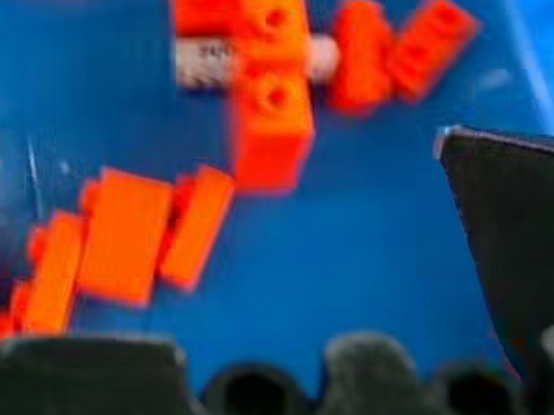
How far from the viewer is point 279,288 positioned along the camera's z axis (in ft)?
0.67

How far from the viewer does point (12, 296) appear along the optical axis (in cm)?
18.8

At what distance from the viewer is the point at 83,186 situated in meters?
0.20

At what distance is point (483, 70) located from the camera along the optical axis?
8.88 inches

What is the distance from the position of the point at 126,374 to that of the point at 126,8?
0.582 feet

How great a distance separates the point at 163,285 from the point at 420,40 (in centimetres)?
10.0

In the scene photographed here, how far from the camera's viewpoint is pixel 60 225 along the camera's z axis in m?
0.18

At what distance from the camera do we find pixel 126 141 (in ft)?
0.67

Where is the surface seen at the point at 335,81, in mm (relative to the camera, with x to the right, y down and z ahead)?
(16, -36, 212)

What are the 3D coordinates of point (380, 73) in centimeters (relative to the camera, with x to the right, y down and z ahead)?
(2.9, -3.8, 21.3)

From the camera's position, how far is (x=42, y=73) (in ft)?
0.67

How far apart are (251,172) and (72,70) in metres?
0.06

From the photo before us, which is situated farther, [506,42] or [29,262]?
[506,42]

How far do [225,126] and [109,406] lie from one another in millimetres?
164

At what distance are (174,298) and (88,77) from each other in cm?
6.7

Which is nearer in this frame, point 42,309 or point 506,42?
point 42,309

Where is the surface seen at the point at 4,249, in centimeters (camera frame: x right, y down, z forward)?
(-7.2, 1.2, 19.1)

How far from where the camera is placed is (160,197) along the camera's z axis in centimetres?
18.7

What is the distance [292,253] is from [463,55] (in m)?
0.08

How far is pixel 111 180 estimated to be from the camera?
0.18m
